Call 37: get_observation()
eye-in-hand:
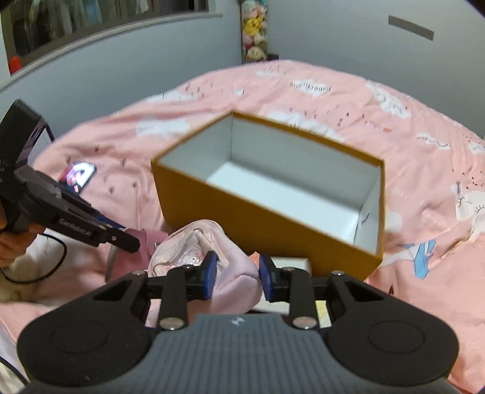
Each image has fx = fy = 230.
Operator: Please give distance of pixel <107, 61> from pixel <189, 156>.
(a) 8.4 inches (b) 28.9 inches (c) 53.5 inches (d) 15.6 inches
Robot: c
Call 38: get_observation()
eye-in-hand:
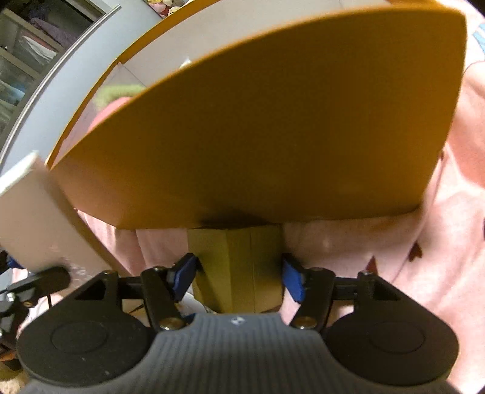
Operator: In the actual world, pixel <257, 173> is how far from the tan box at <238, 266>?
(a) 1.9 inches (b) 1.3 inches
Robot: a
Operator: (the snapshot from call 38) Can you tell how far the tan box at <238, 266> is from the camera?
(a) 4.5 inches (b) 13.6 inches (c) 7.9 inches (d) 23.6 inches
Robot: a
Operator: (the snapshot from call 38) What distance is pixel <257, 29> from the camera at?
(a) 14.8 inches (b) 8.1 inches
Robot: b
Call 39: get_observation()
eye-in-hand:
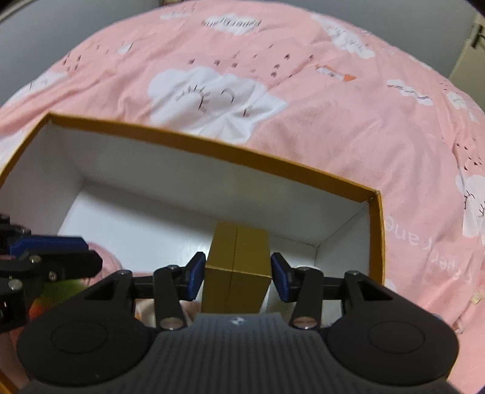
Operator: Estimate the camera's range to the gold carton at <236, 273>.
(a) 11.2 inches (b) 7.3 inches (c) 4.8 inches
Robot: c
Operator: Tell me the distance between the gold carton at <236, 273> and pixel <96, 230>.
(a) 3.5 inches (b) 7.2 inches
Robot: b
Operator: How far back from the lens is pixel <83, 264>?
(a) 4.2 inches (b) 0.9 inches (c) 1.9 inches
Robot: a
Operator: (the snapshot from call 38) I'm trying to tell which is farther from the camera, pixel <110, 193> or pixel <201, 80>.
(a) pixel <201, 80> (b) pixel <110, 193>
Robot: b
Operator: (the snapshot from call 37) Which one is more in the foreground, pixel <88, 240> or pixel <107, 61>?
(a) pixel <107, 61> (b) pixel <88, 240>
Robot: b
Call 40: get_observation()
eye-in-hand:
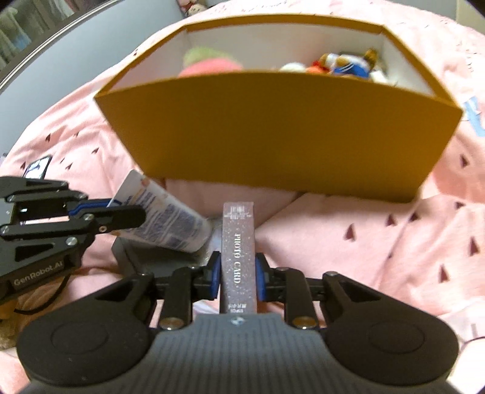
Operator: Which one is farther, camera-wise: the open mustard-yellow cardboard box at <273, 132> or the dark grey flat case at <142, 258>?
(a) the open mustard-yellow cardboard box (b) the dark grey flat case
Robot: b
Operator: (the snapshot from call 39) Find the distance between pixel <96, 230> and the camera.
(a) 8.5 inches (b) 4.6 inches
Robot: a
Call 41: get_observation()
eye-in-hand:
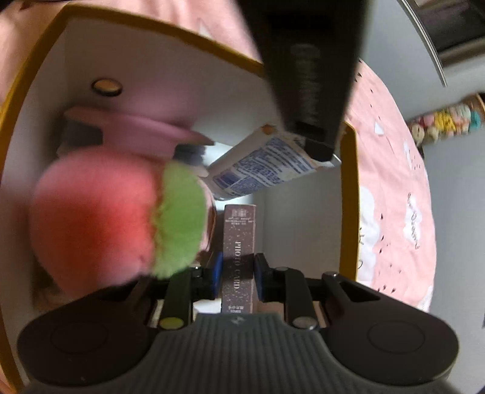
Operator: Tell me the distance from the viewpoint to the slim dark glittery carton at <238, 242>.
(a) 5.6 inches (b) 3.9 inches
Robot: a
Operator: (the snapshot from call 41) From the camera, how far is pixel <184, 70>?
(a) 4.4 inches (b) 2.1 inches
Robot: a
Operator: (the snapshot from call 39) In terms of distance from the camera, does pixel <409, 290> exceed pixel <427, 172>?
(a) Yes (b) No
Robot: b
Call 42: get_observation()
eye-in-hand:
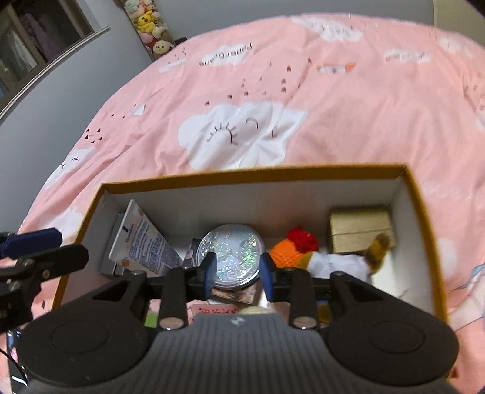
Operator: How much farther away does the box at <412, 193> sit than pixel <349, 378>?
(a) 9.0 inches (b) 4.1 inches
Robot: b
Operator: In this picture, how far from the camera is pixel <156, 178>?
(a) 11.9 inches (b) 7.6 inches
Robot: b
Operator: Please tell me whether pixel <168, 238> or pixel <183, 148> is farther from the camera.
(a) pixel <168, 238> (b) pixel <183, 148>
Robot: b
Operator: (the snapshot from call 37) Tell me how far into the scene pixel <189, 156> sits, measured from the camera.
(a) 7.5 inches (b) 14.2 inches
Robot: b
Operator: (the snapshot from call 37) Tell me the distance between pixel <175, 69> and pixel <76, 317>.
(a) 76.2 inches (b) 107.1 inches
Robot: a
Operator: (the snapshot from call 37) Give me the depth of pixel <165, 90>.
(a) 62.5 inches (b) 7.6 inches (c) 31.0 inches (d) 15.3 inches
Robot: a
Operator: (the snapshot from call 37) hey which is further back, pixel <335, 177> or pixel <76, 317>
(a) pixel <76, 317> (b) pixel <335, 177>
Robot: b
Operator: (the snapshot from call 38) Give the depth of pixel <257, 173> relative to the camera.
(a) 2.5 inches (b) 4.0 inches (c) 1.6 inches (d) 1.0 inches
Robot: b
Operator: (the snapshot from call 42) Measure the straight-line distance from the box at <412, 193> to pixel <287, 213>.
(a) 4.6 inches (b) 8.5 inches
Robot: a
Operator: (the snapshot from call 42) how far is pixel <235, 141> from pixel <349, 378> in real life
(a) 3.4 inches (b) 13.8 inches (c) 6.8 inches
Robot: b
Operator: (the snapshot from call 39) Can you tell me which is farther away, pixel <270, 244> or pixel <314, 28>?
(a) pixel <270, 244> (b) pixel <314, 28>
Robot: b
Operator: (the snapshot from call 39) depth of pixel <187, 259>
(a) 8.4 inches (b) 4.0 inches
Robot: a
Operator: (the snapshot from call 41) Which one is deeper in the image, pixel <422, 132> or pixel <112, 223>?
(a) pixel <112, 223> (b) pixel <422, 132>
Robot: b
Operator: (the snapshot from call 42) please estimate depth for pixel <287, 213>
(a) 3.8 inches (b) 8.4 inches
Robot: b
